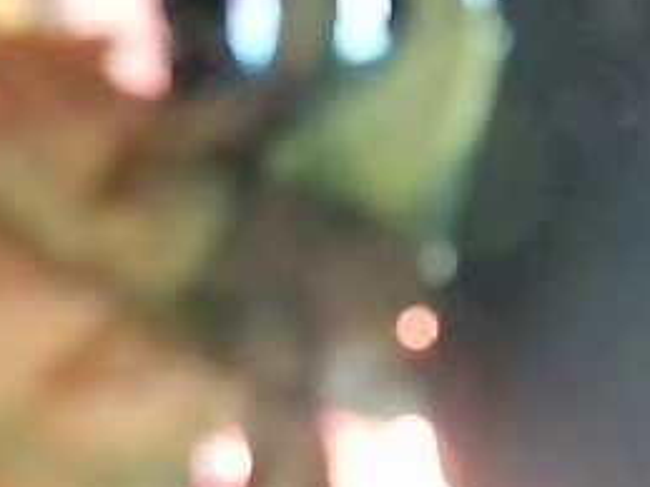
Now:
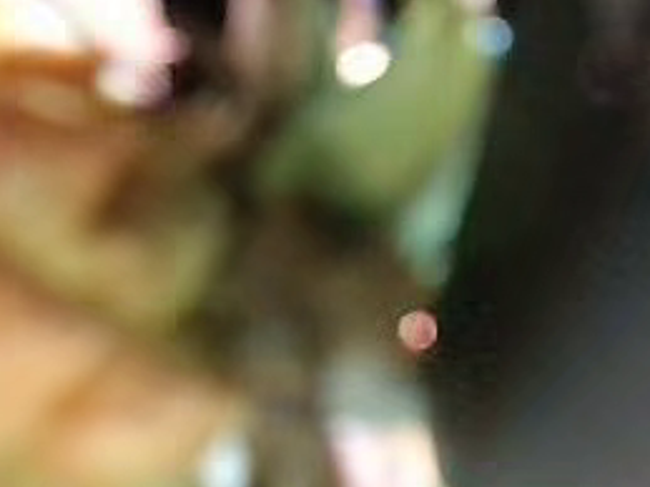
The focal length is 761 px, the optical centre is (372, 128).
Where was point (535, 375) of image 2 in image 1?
on the gripper
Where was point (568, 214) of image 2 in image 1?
on the gripper
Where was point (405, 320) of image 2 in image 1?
moved
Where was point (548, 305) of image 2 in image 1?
on the gripper
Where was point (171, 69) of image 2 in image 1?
on the gripper
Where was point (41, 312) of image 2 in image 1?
moved
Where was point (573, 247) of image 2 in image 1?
on the gripper
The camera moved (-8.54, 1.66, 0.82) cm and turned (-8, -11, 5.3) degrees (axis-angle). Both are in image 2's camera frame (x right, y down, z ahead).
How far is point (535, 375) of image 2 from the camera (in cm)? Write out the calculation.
Match in image 1: it moves with the camera, so can't triangulate
Estimated depth ≈ 6.3 cm
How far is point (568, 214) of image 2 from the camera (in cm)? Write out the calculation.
Match in image 1: it moves with the camera, so can't triangulate
Estimated depth ≈ 5.6 cm
